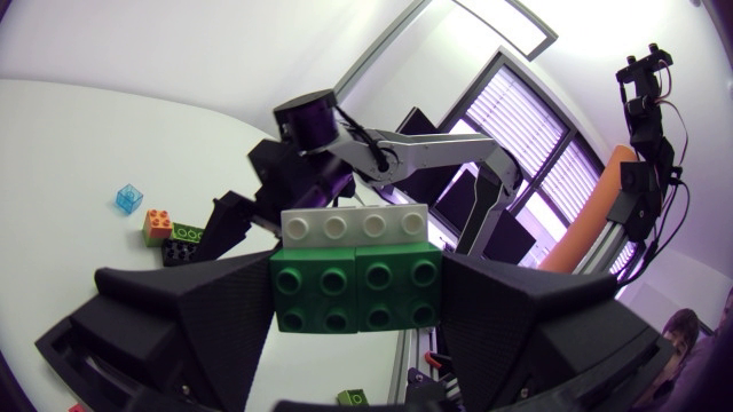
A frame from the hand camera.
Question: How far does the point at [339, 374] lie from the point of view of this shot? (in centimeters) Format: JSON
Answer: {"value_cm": 29.9}

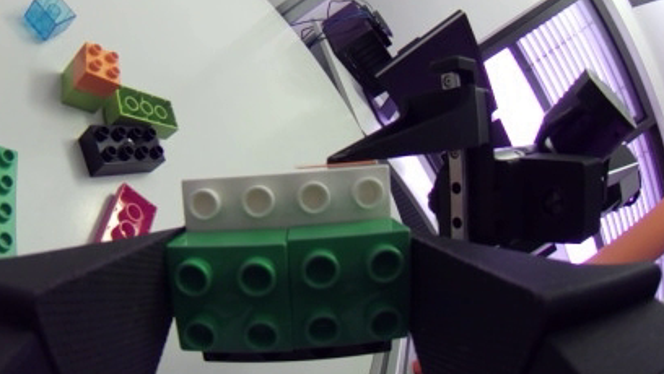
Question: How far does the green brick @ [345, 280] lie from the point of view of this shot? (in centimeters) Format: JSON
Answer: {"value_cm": 10.2}

